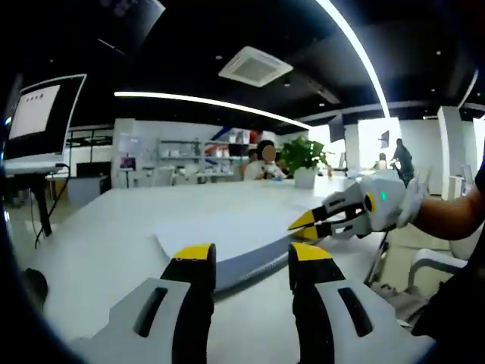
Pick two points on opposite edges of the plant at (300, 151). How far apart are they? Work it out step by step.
Actual span ~ 18.6 cm
Opposite edges: (297, 137), (304, 167)
Span in the image = sqrt((304 - 297)**2 + (167 - 137)**2) = 31 px
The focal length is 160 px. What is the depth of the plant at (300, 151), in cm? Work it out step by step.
Distance = focal length * actual span / span in the image = 160 * 18.6 / 31 = 96.0 cm
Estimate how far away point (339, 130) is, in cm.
198.6
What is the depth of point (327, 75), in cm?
269.3
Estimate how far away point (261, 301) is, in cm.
12.4
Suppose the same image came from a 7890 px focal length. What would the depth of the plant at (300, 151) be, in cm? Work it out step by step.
Distance = focal length * actual span / span in the image = 7890 * 18.6 / 31 = 4734.0 cm
